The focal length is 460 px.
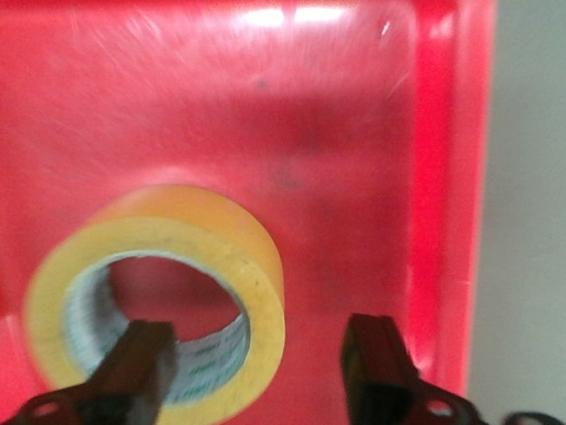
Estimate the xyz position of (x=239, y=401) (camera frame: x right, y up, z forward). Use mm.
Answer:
(-20, -88, 219)

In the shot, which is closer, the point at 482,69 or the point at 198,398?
the point at 482,69

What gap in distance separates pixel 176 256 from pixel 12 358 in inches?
5.52

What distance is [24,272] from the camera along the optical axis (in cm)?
24.7

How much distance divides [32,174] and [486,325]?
258mm

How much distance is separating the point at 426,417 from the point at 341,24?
0.169m

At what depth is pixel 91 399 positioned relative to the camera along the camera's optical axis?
0.345ft

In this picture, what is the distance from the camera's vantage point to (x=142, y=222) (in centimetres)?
19.1

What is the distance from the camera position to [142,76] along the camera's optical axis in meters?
0.213

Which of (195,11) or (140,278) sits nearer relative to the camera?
(195,11)

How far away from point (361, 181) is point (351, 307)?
0.238 ft

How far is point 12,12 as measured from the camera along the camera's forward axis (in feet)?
0.665

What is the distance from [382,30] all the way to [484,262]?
135 millimetres

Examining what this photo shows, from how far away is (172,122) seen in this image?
8.69 inches

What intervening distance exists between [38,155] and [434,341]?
0.221 metres

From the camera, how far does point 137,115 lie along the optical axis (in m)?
0.219

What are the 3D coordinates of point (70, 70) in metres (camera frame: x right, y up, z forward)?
(-0.100, 0.067, 0.212)

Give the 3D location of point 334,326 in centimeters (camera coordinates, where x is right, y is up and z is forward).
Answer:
(2.9, -6.3, 25.9)

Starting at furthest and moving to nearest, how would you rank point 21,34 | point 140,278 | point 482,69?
point 140,278
point 21,34
point 482,69

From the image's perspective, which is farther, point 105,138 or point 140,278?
point 140,278

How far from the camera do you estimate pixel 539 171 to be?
0.758 ft

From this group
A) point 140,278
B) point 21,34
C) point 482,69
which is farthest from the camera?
point 140,278

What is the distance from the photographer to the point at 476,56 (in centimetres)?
18.5
